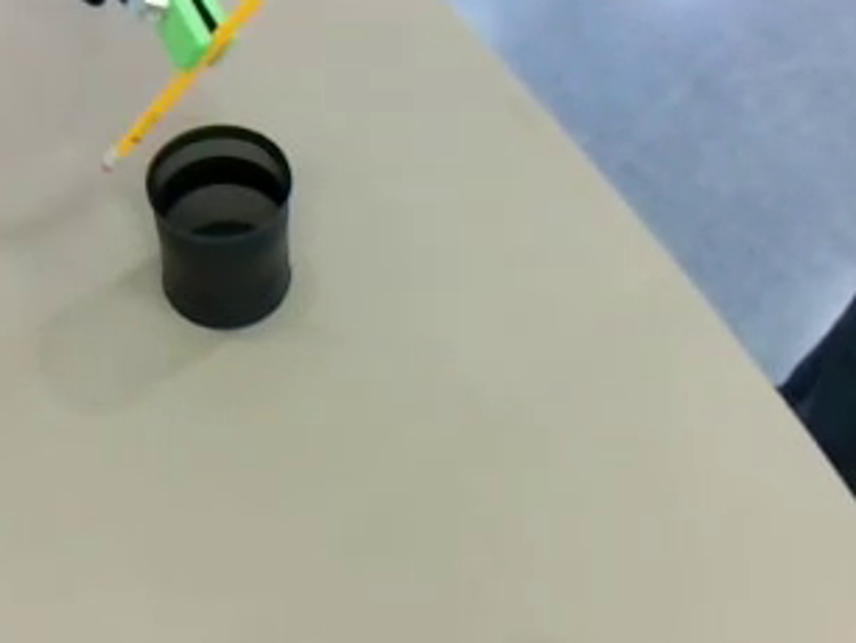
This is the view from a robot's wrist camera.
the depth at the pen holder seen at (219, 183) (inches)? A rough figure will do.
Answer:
24 inches
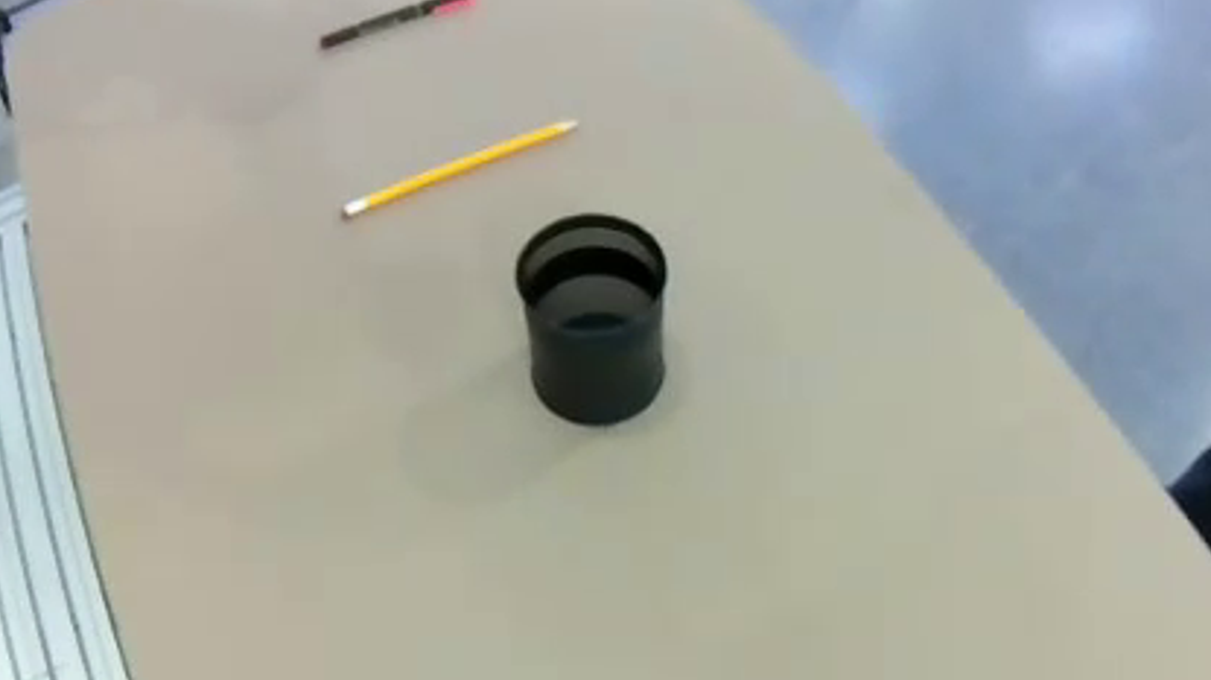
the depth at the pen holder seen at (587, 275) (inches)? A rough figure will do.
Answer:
24 inches
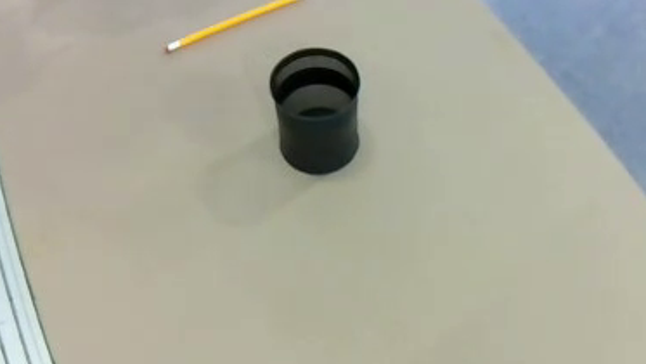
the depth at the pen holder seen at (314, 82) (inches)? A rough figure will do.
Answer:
24 inches
